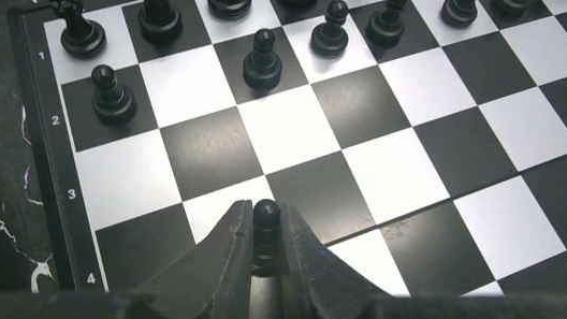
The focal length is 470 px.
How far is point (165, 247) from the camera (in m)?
0.161
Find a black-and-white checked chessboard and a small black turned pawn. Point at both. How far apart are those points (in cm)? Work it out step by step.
Black-and-white checked chessboard: pixel (499, 159), depth ~ 18.4 cm
Small black turned pawn: pixel (329, 33), depth ~ 19.3 cm
Difference across the image ~ 8.5 cm
Depth difference = 19.3 - 18.4 = 0.9 cm
Distance = sqrt(difference across the image**2 + depth difference**2) = sqrt(8.5**2 + 0.9**2) = 8.5 cm
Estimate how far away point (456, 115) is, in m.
0.191
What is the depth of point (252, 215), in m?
0.139
